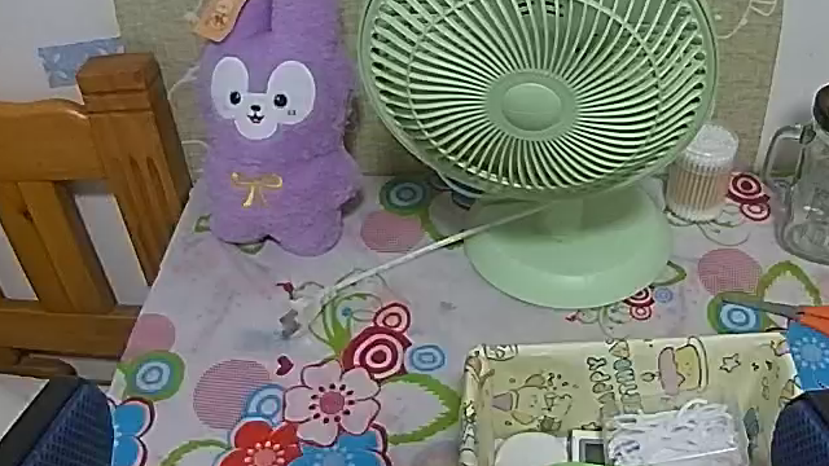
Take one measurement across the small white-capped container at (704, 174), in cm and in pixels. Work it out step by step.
Physical span ≈ 9.2 cm
Edges: (686, 222), (713, 123)
Span in the image = √((713 - 686)² + (222 - 123)²) = 103 px
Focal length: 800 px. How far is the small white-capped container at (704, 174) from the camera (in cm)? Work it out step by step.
Depth = focal length × physical span / span in the image = 800 × 9.2 / 103 = 71.5 cm
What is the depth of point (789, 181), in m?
0.639
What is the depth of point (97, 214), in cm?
80.4
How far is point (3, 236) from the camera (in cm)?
82.2
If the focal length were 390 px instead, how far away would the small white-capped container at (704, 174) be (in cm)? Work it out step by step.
Depth = focal length × physical span / span in the image = 390 × 9.2 / 103 = 34.8 cm
